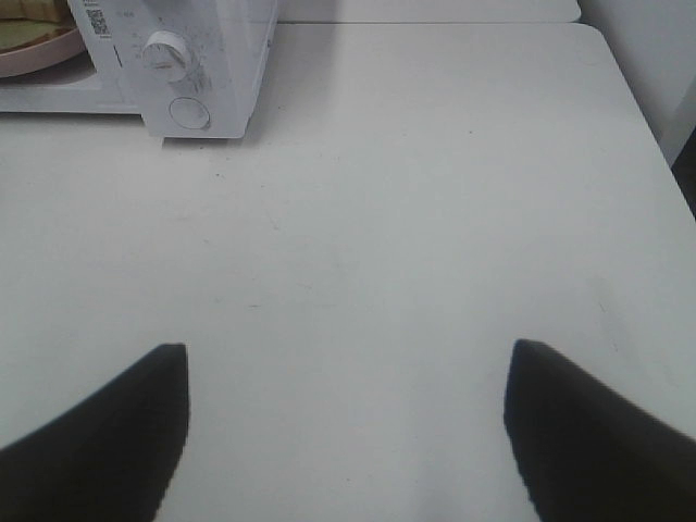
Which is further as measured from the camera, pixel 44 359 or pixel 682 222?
pixel 682 222

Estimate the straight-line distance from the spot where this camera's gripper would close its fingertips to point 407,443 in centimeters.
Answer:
25.0

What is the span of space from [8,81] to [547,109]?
21.40 inches

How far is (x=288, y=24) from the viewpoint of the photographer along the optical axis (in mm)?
699

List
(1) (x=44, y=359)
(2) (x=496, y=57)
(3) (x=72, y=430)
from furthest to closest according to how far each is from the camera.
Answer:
(2) (x=496, y=57)
(1) (x=44, y=359)
(3) (x=72, y=430)

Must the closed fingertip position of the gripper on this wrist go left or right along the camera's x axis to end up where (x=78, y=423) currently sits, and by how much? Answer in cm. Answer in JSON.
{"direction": "left", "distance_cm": 4.1}

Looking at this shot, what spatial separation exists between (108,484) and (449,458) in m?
0.295

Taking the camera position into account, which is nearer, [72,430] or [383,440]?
[72,430]

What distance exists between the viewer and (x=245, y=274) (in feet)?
1.441

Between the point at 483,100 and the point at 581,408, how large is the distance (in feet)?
1.764

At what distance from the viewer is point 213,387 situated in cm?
37.6

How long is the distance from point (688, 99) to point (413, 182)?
0.935ft

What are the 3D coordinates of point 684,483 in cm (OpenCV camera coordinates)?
(4.1, 3.0, 6.7)

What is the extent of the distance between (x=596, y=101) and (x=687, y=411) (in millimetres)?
344

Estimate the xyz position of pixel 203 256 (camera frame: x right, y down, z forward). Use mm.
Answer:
(-120, 14, 453)

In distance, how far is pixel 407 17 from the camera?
70.0 cm

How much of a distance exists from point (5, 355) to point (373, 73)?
451mm

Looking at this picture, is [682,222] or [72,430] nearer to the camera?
[72,430]

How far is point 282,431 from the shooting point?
355 mm

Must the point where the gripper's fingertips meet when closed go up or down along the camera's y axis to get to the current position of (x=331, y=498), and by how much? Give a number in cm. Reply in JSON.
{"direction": "down", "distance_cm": 12.4}

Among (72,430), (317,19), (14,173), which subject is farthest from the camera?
(317,19)

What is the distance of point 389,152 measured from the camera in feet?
1.747

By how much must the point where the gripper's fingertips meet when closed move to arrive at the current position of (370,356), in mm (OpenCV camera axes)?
(16, 52, 267)

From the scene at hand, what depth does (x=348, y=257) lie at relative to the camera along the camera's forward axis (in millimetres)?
448

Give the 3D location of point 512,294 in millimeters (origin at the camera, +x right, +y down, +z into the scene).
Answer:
(128, 42, 421)

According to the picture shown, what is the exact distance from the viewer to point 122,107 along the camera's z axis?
0.529 m

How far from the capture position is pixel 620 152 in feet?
1.732
